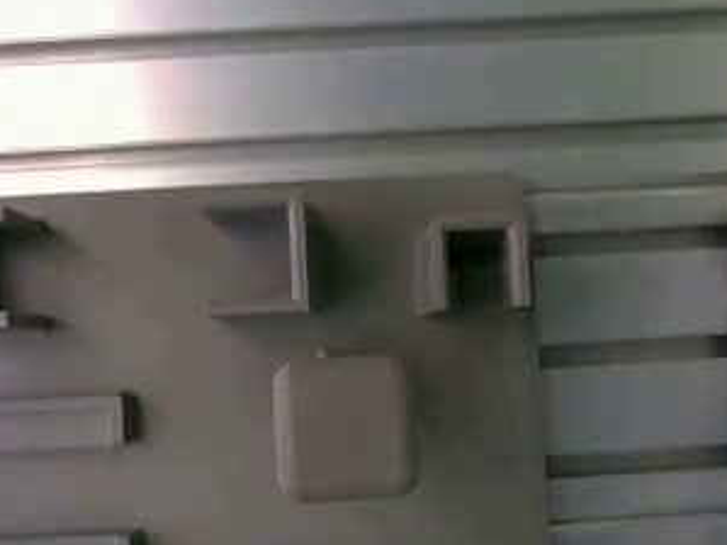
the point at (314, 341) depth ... 33.6 centimetres
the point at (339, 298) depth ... 33.8 centimetres
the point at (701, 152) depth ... 35.1 centimetres
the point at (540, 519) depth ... 33.5 centimetres
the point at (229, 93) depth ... 34.8 centimetres
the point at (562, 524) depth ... 34.1 centimetres
